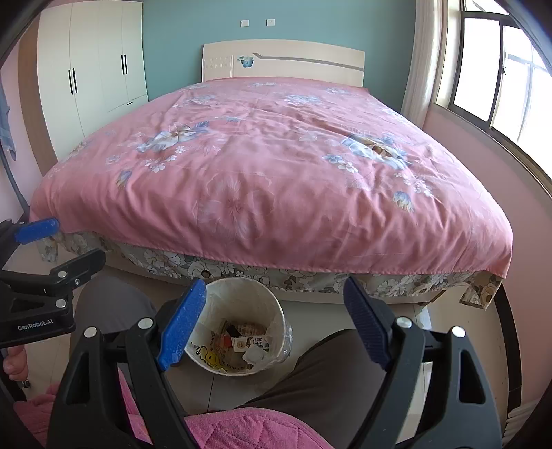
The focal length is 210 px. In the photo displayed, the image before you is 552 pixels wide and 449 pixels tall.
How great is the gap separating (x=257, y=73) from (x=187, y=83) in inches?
36.03

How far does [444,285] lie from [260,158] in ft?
2.094

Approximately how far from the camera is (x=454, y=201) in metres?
0.369

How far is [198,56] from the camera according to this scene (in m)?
1.770

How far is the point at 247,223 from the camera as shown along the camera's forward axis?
38.4 cm

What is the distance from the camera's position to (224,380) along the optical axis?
0.550 meters

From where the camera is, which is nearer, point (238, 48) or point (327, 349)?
point (327, 349)

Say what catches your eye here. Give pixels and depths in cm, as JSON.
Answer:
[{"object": "bin", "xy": [238, 324], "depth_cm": 67.4}]

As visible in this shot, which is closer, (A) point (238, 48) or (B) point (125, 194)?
(B) point (125, 194)

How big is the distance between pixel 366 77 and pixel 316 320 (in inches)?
94.41

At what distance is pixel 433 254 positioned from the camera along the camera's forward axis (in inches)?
14.37

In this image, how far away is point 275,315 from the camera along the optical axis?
506 mm

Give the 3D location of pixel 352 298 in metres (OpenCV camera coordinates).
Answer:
(0.041, 0.038, 0.102)

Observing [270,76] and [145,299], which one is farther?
[270,76]

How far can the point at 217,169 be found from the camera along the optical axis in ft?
1.303

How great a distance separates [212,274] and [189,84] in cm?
254.7

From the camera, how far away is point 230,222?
1.256 feet

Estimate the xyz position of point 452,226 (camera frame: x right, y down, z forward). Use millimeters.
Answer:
(396, 1, 345)
